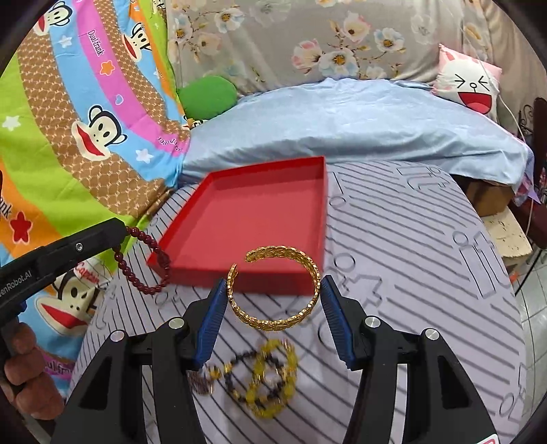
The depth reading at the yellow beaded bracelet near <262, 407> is 15.0 centimeters.
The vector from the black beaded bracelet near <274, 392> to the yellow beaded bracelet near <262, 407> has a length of 2.0 centimeters.
